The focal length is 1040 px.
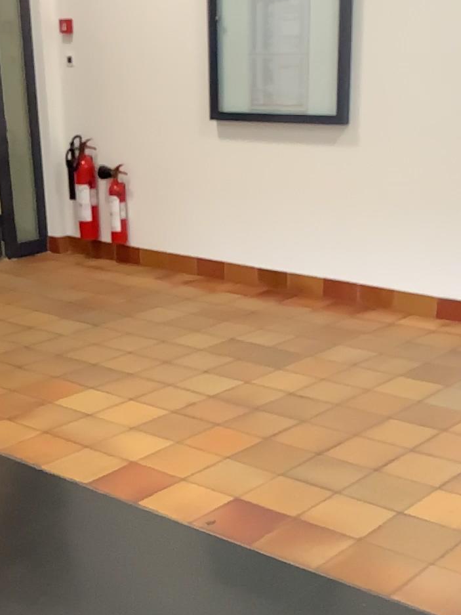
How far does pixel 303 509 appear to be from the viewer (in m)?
3.41

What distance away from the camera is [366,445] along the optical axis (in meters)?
3.94

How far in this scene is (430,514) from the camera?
132 inches

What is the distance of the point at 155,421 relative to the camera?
4.20 metres

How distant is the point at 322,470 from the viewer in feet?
12.2

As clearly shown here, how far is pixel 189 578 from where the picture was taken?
2.97m
